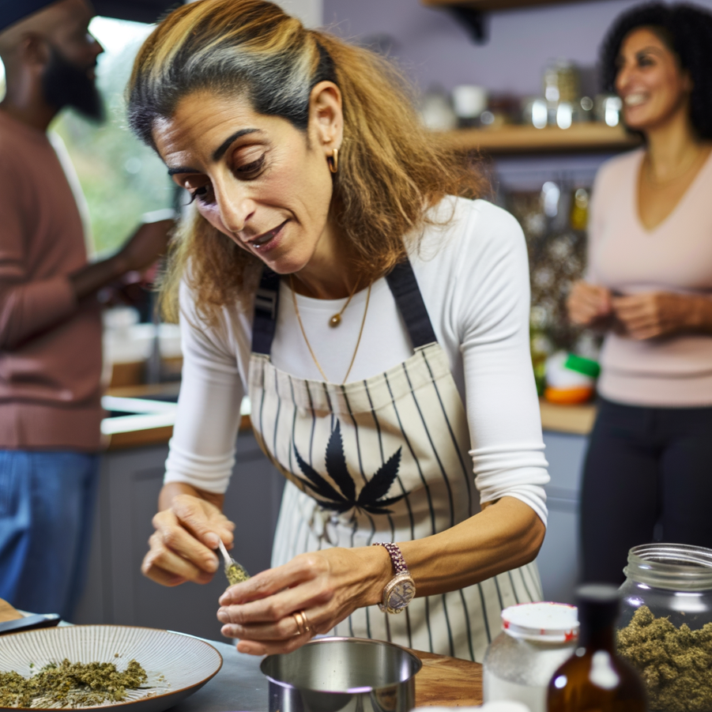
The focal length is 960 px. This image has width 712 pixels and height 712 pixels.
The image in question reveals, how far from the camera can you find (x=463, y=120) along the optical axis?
326 centimetres

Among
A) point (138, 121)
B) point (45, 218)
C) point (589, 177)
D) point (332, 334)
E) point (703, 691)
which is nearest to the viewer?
point (703, 691)

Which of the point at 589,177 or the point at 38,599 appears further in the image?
the point at 589,177

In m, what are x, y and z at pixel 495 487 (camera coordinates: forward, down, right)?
(1.13, 0.15, 0.17)

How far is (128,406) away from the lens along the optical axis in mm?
3025

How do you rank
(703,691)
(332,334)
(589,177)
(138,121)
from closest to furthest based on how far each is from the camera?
1. (703,691)
2. (138,121)
3. (332,334)
4. (589,177)

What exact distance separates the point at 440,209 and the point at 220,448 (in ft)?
1.55

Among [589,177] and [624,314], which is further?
[589,177]

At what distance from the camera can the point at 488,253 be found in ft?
3.97

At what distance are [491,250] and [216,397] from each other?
459mm

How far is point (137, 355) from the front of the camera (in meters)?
3.29

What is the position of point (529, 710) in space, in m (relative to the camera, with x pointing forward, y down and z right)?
(0.70, 0.26, 0.13)

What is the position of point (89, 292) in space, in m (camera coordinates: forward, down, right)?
(2.12, -0.14, -0.59)

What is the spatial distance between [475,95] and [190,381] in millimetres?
2129

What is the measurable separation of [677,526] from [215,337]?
1.38 m

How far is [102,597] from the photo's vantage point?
2490 mm

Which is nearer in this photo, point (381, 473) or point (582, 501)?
point (381, 473)

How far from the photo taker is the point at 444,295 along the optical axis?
1232 millimetres

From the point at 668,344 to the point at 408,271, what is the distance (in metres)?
1.28

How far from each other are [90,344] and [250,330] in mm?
960

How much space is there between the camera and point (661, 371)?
232cm

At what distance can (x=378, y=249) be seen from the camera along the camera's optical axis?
1.24 metres

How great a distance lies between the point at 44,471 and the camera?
2.10 meters
